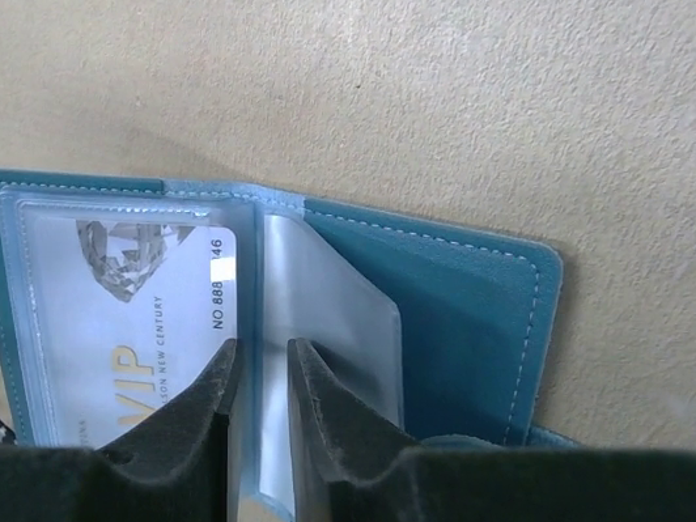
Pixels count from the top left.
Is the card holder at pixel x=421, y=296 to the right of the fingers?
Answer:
yep
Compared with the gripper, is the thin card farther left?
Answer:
yep
